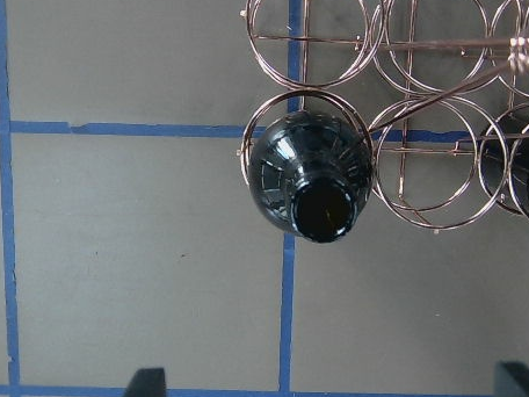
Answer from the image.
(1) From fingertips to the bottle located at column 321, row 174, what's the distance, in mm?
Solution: 76 millimeters
